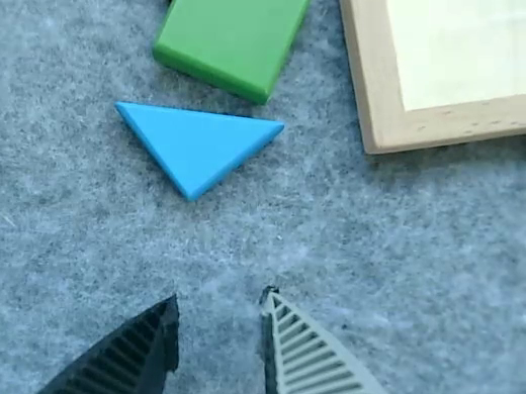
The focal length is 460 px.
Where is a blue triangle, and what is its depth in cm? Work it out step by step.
Position in the image: (197, 146)
Opposite edges: (189, 199), (200, 111)
Apparent size = √((200 − 189)² + (199 − 111)²) = 89 px
Real size ≈ 2.4 cm
Depth = focal length × real size / apparent size = 460 × 2.4 / 89 = 12.4 cm
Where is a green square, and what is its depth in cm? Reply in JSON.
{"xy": [233, 34], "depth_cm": 12.2}
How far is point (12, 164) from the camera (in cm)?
12.9
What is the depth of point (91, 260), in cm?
12.7
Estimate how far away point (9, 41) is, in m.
0.131
